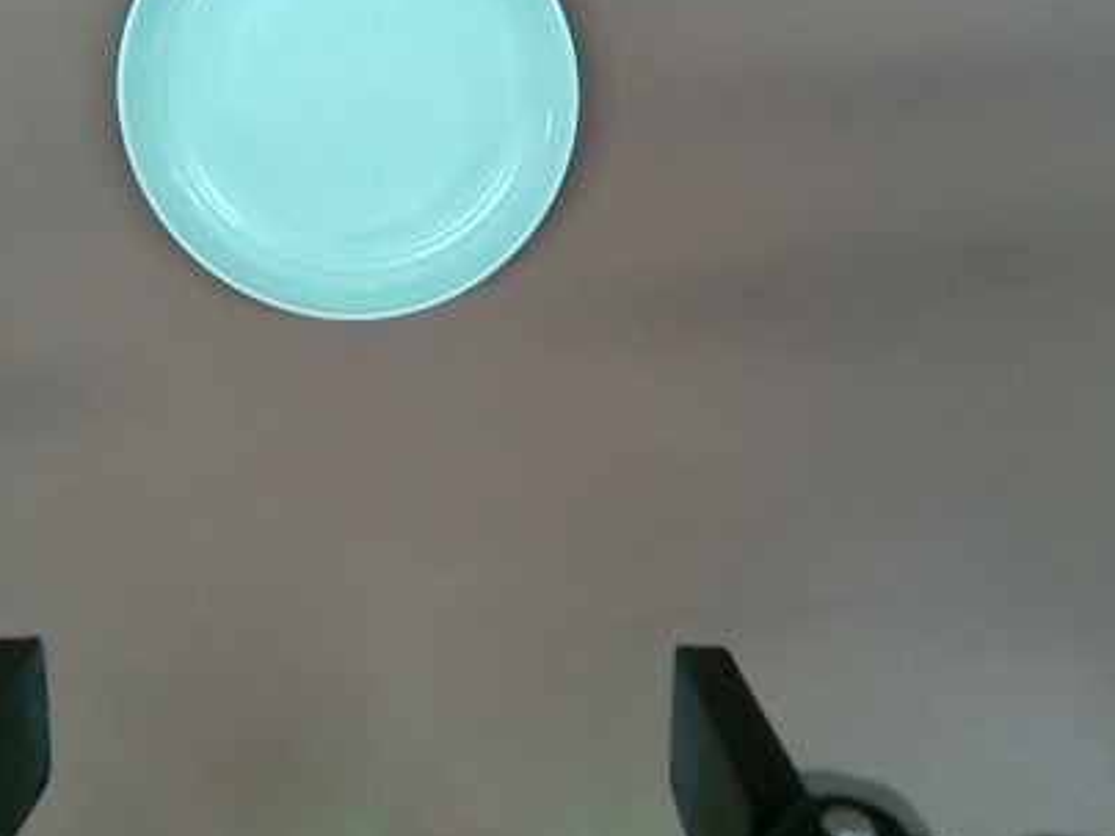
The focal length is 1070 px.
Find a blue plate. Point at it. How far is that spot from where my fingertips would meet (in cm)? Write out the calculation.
Where the fingertips would meet: at (369, 669), depth: about 16.4 cm
Blue plate: at (351, 89), depth: about 47.9 cm
Ahead = object depth - fingertip depth = 47.9 - 16.4 = 31.5 cm
Right of the fingertips: about -2.9 cm
Down from the fingertips: about -14.5 cm
Straight-line distance = sqrt(ahead^2 + right^2 + down^2) = sqrt(31.5^2 + (-2.9)^2 + (-14.5)^2) = 34.8 cm
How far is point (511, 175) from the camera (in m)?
0.488
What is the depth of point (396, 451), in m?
0.547
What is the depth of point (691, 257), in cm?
51.3
